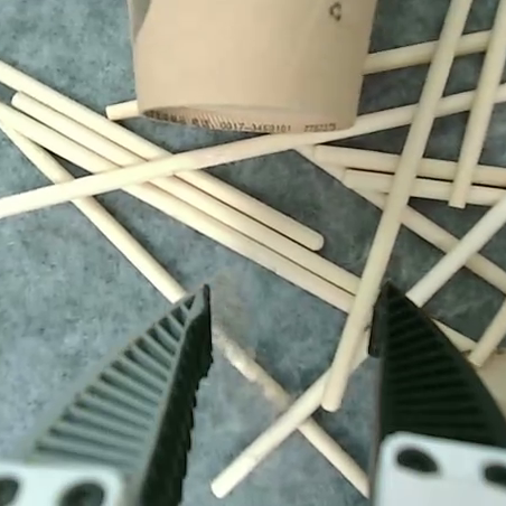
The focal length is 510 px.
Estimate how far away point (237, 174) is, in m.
0.15
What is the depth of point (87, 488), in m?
0.07
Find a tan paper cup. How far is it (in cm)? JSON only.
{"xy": [259, 49], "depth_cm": 9.3}
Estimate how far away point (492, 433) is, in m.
0.08
